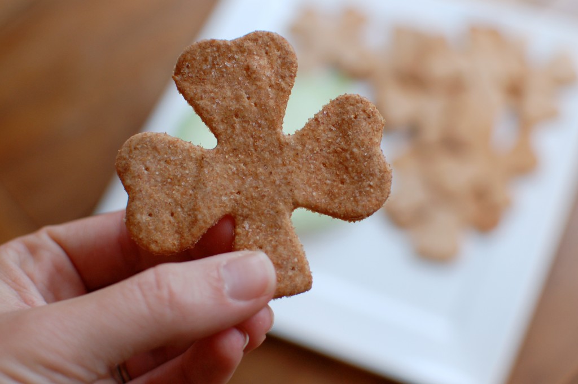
Q: Work out how far the shamrock-shaped cracker at (253, 159) is from the camera's viewpoint.
A: The camera is 20.5 cm from the shamrock-shaped cracker at (253, 159).
Q: Camera distance of the spot at (217, 206)?
A: Roughly 20.4 cm from the viewpoint.
Q: Please tell me the depth of the spot at (281, 218) as seen from the camera.
A: Estimated at 20.4 cm.
Q: What depth does the camera see the spot at (59, 234) at?
A: The spot at (59, 234) sits about 26.9 cm away.
Q: dist the shamrock-shaped cracker at (253, 159) to the spot at (148, 192)?
A: 2.9 cm
Q: How far away from the viewer does the spot at (148, 192) sit?
A: Roughly 20.3 cm.
